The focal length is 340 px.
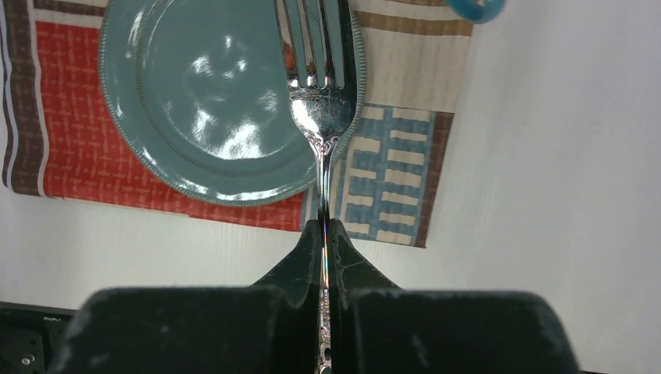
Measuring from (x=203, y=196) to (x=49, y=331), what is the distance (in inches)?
9.82

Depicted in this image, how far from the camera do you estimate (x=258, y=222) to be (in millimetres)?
319

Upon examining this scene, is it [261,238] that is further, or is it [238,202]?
[261,238]

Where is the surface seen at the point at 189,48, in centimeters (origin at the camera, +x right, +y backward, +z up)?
(-11.8, -28.2, 11.8)

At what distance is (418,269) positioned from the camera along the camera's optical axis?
1.106 feet

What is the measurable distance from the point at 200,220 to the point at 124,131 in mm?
103

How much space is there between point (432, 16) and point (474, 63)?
54mm

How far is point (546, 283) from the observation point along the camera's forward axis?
1.111 ft

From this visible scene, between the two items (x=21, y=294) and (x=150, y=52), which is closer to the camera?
(x=150, y=52)

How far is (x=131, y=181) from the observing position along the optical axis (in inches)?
12.42

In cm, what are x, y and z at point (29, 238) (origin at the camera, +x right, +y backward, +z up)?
(-30.3, -33.8, -5.1)

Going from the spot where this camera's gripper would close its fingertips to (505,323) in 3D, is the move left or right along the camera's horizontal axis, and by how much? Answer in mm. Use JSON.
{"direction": "right", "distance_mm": 19}

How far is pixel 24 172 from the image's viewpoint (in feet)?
1.03

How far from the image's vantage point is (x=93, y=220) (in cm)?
33.2

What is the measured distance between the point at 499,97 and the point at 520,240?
140mm

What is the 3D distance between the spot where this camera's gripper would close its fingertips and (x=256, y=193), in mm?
166

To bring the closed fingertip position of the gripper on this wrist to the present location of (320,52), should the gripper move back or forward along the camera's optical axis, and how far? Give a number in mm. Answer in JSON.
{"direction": "back", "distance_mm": 24}

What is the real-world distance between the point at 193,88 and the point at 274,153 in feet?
0.29

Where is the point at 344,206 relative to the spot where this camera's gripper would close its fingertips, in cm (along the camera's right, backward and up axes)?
(1.6, -16.2, 0.0)

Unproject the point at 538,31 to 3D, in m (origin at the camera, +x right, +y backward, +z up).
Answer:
(0.176, -0.281, 0.132)

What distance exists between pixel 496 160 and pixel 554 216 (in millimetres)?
83

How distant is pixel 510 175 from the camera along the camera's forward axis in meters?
0.31

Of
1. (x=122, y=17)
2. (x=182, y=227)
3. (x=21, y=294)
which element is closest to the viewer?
(x=122, y=17)

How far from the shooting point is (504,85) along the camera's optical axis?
293 mm

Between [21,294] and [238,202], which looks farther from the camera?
[21,294]

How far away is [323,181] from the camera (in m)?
0.14

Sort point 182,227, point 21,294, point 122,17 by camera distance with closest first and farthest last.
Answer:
point 122,17
point 182,227
point 21,294
